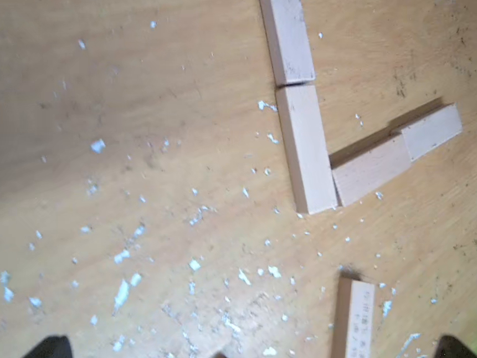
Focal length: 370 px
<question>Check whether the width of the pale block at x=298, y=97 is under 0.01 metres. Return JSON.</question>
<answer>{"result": false}</answer>
